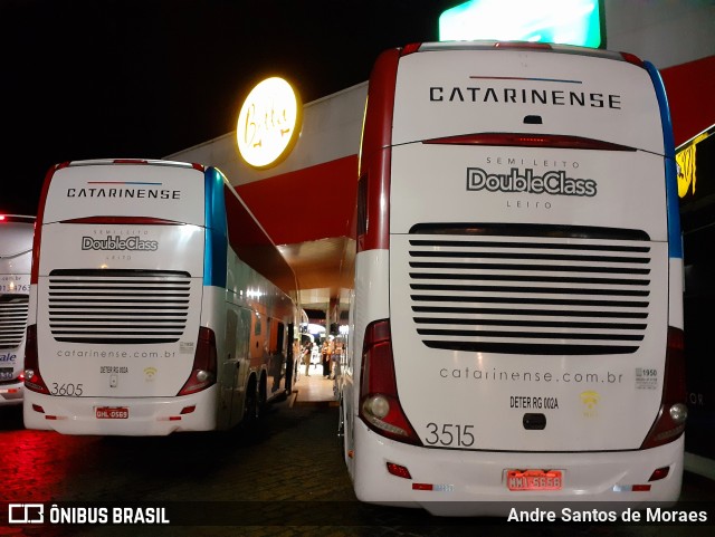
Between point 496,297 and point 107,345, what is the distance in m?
5.11

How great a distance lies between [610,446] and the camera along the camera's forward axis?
4148 mm

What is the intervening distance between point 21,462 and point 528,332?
22.5ft

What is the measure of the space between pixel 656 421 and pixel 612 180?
5.69 feet

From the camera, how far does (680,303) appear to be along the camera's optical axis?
14.4ft

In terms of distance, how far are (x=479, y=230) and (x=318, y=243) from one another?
479 inches

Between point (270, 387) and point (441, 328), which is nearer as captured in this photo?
point (441, 328)

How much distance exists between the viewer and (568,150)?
4.41 metres

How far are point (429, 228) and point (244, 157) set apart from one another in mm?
15271

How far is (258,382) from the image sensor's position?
36.0 ft

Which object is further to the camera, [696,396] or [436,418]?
[696,396]

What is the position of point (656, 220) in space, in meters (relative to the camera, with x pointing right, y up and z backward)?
(2.16, 0.35, -4.37)

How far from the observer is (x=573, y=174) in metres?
4.37

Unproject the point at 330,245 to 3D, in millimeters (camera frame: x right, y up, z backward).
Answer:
(-754, 647, -16641)

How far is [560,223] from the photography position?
4305 millimetres

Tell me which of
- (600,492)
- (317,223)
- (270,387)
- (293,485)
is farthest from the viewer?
(317,223)

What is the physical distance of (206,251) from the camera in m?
7.56

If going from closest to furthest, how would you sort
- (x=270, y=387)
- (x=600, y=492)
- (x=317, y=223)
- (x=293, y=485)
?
(x=600, y=492) → (x=293, y=485) → (x=270, y=387) → (x=317, y=223)

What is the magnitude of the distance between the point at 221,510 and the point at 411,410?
257 cm

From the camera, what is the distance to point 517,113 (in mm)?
4480

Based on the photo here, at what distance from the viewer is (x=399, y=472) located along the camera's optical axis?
4090 millimetres

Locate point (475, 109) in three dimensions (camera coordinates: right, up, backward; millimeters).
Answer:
(876, 1179, -4488)

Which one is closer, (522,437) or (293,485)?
(522,437)
